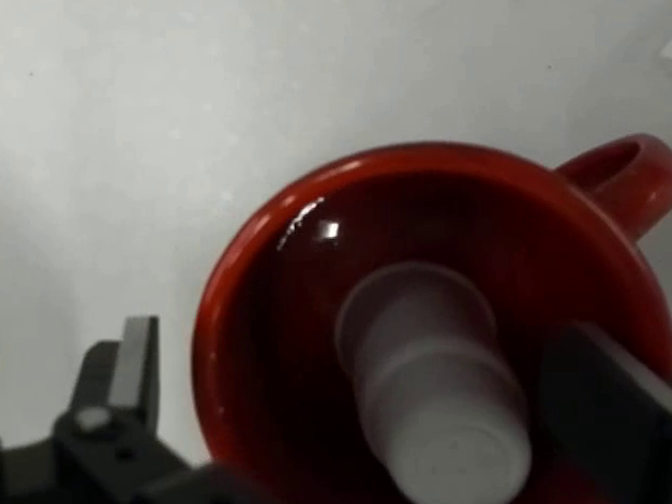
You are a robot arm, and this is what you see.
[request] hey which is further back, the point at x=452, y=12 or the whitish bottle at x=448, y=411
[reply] The point at x=452, y=12
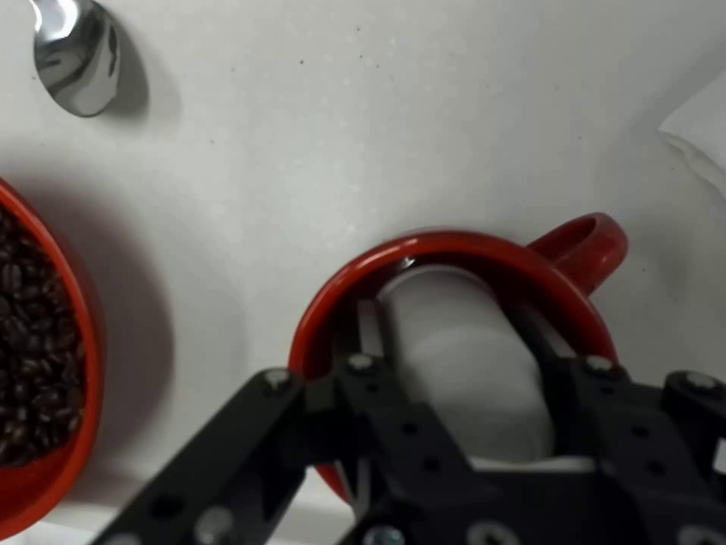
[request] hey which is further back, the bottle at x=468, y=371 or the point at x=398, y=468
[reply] The bottle at x=468, y=371
